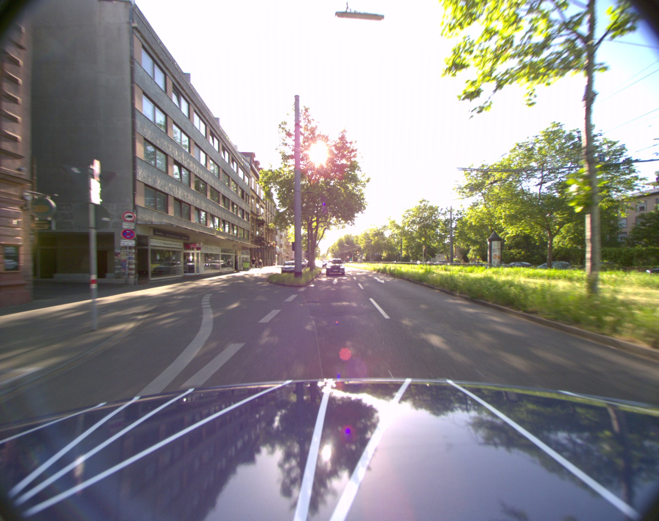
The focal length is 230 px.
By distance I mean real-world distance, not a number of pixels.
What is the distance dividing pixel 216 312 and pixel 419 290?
7.63m

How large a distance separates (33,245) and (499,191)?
45.5 meters

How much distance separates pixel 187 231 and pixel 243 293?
7.95 metres

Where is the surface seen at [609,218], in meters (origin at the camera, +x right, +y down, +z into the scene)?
(25.23, -4.03, 20.97)

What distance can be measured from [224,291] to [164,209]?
8553 millimetres

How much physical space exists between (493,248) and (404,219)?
32.6 m

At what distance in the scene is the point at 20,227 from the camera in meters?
8.04

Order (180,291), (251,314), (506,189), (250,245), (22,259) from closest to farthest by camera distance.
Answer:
(251,314), (22,259), (180,291), (250,245), (506,189)

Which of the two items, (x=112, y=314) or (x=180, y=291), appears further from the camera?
(x=180, y=291)

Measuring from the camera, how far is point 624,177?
2351 centimetres

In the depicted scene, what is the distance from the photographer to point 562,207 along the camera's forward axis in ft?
74.0

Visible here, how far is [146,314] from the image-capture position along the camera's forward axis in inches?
303

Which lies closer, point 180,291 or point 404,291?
point 404,291

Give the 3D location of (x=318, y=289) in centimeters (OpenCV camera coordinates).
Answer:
(-70, 148, 1284)

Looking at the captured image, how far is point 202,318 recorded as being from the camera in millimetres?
6828

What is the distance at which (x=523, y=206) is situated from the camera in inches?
1019

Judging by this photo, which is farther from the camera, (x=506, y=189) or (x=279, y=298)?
(x=506, y=189)

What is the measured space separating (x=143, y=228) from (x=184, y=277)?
17.8ft

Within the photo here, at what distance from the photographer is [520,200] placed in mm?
26974

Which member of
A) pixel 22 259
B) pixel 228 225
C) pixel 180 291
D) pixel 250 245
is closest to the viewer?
pixel 22 259

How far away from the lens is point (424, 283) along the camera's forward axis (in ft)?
38.8

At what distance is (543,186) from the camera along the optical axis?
26.6 metres

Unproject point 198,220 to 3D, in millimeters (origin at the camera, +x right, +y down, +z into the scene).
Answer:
(-11265, -3587, 19680)
